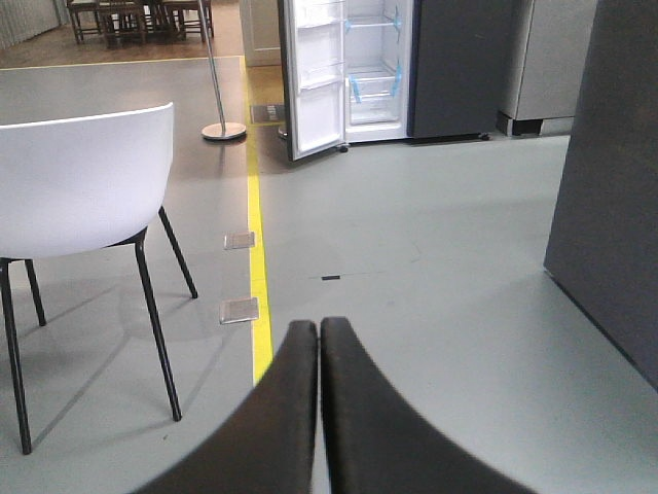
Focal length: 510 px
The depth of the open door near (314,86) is 2.42 metres.
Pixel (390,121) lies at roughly 2.87 metres from the camera.
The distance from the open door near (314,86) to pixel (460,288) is 1.26 metres.
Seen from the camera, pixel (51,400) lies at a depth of 1.30 metres.
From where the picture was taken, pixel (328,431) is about 0.10 metres away.
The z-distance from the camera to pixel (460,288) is 1.64 metres.
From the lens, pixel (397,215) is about 2.10 metres away.
